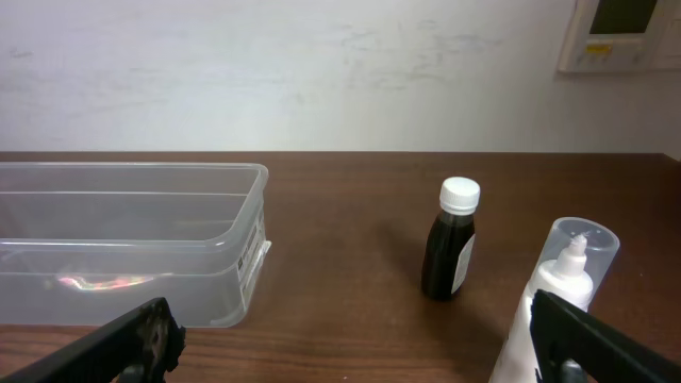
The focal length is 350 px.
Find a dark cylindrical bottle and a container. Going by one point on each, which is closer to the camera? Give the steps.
Dark cylindrical bottle: at (452, 230), depth ≈ 28.6 cm
Container: at (75, 230), depth ≈ 39.1 cm
Compare the depths: 28.6 < 39.1
Closer to the camera: dark cylindrical bottle
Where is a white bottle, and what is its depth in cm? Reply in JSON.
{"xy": [561, 277], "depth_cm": 17.3}
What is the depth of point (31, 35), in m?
0.557
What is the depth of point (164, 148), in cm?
64.8
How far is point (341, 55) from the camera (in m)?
0.555
